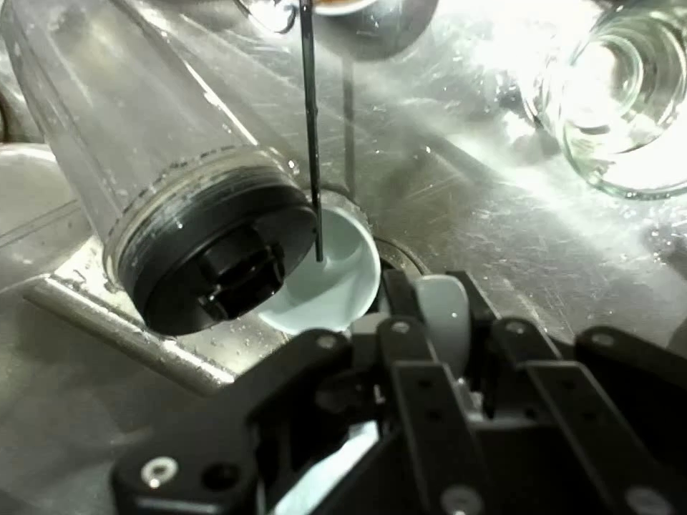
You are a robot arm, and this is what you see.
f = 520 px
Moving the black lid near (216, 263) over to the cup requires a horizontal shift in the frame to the right.
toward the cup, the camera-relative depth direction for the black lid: farther
